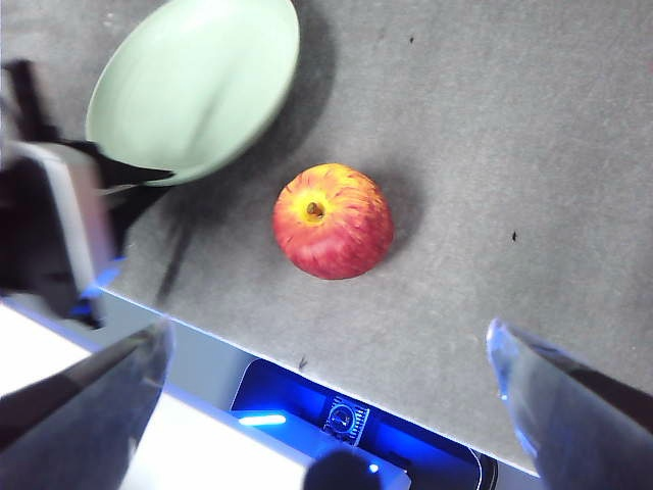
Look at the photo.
Tell me how wide the apple is. In cm, please. Around 6.9 centimetres
Checking: how far is the plate @ (193, 88) from the apple @ (333, 221) in cm? Around 22.8 centimetres
How far is the apple from where the picture was taken in cm? Around 26.0 centimetres
How far does the camera sit from the plate in cm? Around 40.7 centimetres
